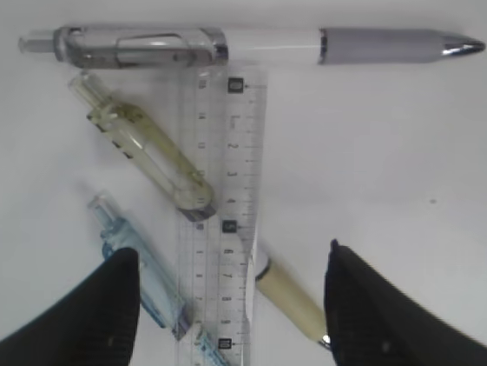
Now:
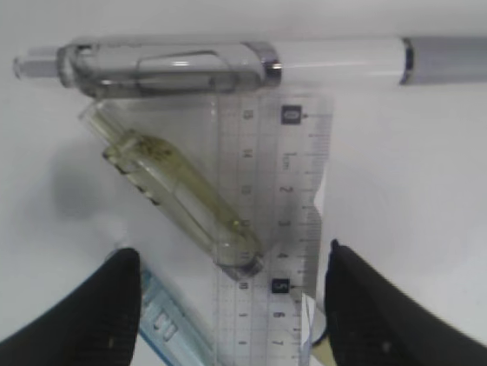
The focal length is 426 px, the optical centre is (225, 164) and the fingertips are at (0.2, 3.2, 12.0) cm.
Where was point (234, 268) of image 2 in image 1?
[192, 211]
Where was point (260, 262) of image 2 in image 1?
[214, 208]
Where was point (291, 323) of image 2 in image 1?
[238, 259]
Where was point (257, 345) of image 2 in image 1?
[211, 278]
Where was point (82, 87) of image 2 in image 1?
[73, 60]
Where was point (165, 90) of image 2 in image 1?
[138, 64]
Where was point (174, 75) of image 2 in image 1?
[145, 52]
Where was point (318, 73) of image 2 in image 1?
[256, 54]
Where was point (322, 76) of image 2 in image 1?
[259, 56]
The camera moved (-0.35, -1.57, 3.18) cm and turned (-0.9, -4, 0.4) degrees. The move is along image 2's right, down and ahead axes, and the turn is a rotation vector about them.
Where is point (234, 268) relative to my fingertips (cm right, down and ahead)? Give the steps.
Same point in image 1: (192, 211)
Lens distortion: small
With the camera's turn undone = (192, 211) rotated by (0.9, 4, -0.4) degrees = (222, 204)
Shift in y = 204 - 268 = -64 px
Pixels from centre = 204 - 164 = 40 px
Depth = (focal length * move down - pixels from centre * move ahead) / shift = (426 * (-1.57) - 40 * 3.18) / (-64) = (-668.82 - 127.2) / (-64) = -796.02 / (-64) = 12.4 cm
Right of the camera = (x - centre x) * depth / focal length = (234 - 225) * 12.4 / 426 = 0.3 cm
Down from the camera = (y - centre y) * depth / focal length = (268 - 164) * 12.4 / 426 = 3.0 cm
Offset = (right, down, depth) - fingertips = (0.3, 3.0, 12.4) - (0.2, 3.2, 12.0) = (0.1, -0.2, 0.4) cm
Between the fingers? yes
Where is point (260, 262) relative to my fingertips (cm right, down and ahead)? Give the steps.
Same point in image 1: (214, 208)
Lens distortion: small
With the camera's turn undone = (214, 208) rotated by (0.9, 4, -0.4) degrees = (244, 201)
Shift in y = 201 - 262 = -61 px
Pixels from centre = 201 - 164 = 37 px
Depth = (focal length * move down - pixels from centre * move ahead) / shift = (426 * (-1.57) - 37 * 3.18) / (-61) = (-668.82 - 117.66) / (-61) = -786.48 / (-61) = 12.9 cm
Right of the camera = (x - centre x) * depth / focal length = (260 - 225) * 12.9 / 426 = 1.1 cm
Down from the camera = (y - centre y) * depth / focal length = (262 - 164) * 12.9 / 426 = 3.0 cm
Offset = (right, down, depth) - fingertips = (1.1, 3.0, 12.9) - (0.2, 3.2, 12.0) = (0.9, -0.2, 0.9) cm
Between the fingers? maybe
